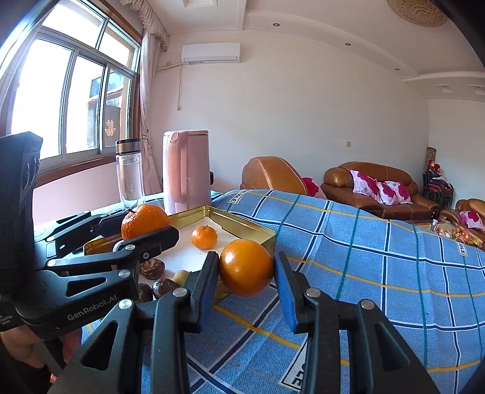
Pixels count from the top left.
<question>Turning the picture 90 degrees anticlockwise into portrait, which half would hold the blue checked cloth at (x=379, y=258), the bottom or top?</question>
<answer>top</answer>
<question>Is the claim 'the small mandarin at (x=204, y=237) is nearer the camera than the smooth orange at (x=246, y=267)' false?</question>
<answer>yes</answer>
